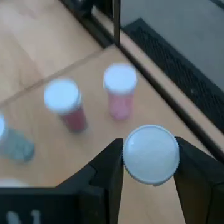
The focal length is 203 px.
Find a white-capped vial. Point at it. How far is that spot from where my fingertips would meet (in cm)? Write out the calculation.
Where the fingertips would meet: pixel (146, 147), depth ≈ 10.9 cm
White-capped vial: pixel (151, 155), depth ≈ 8.8 cm
Ahead = object depth - fingertip depth = 8.8 - 10.9 = -2.1 cm
Right of the fingertips ≈ 0.1 cm
Down from the fingertips ≈ 0.0 cm
Distance = sqrt(ahead^2 + right^2 + down^2) = sqrt((-2.1)^2 + 0.1^2 + 0.0^2) = 2.1 cm
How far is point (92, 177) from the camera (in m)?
0.065
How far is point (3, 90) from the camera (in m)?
0.271
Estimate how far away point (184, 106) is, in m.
0.228
